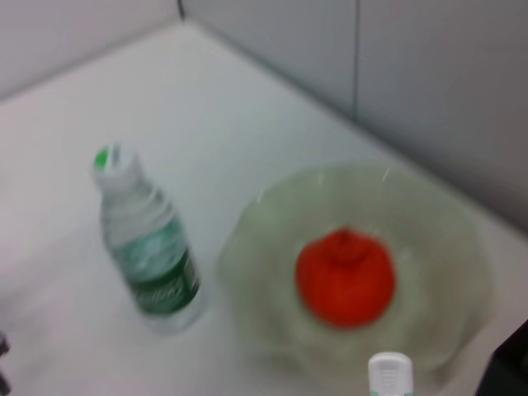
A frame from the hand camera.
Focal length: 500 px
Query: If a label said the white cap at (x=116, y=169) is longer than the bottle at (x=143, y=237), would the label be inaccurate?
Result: Yes.
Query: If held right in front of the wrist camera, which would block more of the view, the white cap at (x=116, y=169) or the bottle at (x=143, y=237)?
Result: The bottle.
